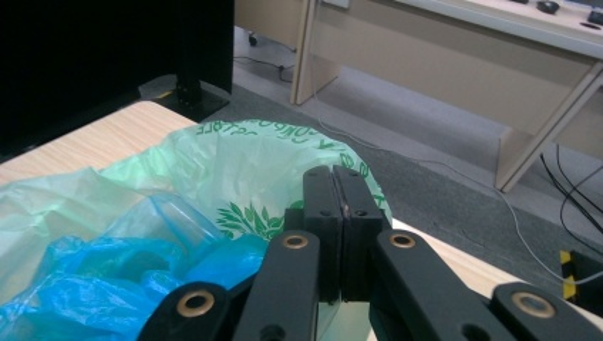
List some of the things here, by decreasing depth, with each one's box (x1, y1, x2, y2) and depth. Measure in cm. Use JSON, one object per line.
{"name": "beige desk", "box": [238, 0, 603, 192], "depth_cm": 122.7}
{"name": "black monitor", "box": [0, 0, 233, 161], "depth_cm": 112.6}
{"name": "beige desk", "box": [0, 102, 518, 297], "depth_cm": 52.2}
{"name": "green plastic bag", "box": [0, 119, 391, 304], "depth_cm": 16.3}

